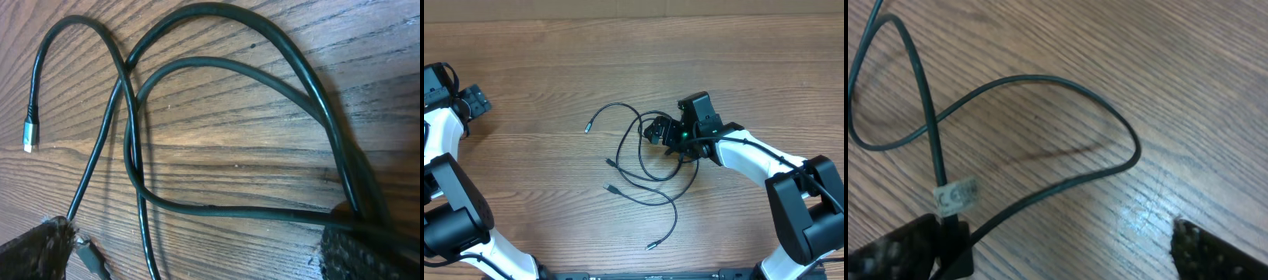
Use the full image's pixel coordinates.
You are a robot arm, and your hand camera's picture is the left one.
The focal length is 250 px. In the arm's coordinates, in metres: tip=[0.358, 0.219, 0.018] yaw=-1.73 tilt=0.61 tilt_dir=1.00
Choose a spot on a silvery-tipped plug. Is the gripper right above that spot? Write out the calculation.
Silvery-tipped plug: at (29, 127)
Spot straight below the gripper: (234, 203)
Error right in the image ≈ -0.195 m
Error up in the image ≈ 0.018 m
Image right, in the arm's axes = (cos(yaw), sin(yaw)) = (cos(-1.73), sin(-1.73)) = (-0.159, -0.987)
Image up, in the arm's axes = (-sin(yaw), cos(yaw)) = (0.987, -0.159)
Move = error right × image right + error up × image up = -0.195 × (-0.159, -0.987) + 0.018 × (0.987, -0.159) = (0.049, 0.190) m
New position = tip + move = (0.358, 0.219) + (0.049, 0.190) = (0.407, 0.409) m
Distance to move = √(0.049² + 0.190²) = 0.196 m
Lined up (within 0.02 m)? 0.196 ≥ 0.02, so no
